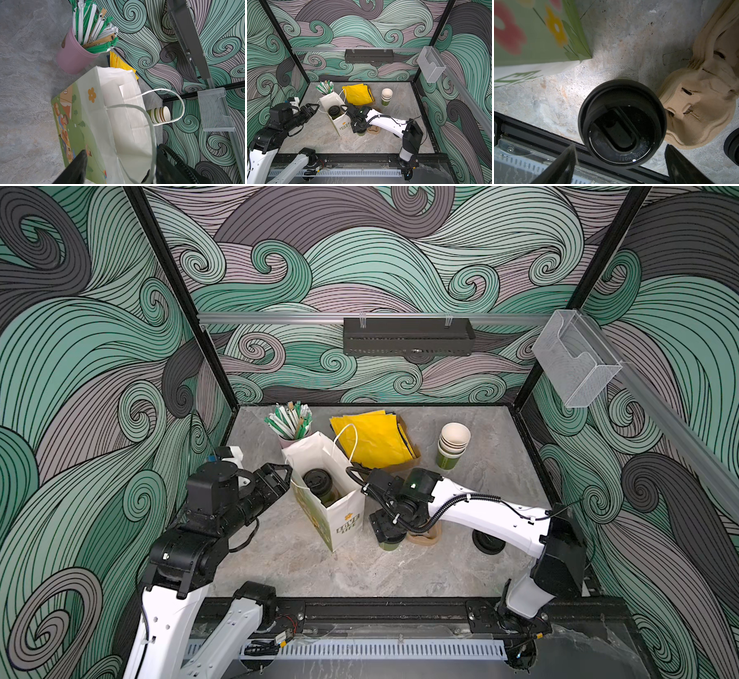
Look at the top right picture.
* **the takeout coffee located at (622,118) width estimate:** 8.0cm
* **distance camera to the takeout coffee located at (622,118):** 8.8cm
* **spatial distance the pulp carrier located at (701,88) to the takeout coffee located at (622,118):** 13.4cm
